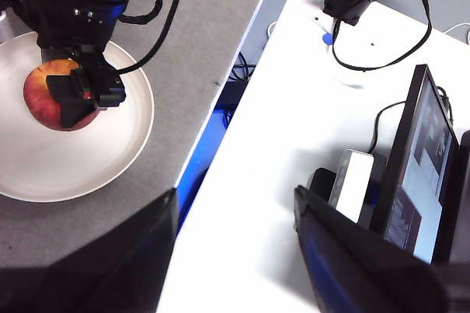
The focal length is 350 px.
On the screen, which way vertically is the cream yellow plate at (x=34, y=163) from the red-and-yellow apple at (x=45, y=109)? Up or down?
down
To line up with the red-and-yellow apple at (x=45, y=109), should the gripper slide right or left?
left
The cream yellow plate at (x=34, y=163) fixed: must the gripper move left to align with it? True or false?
true
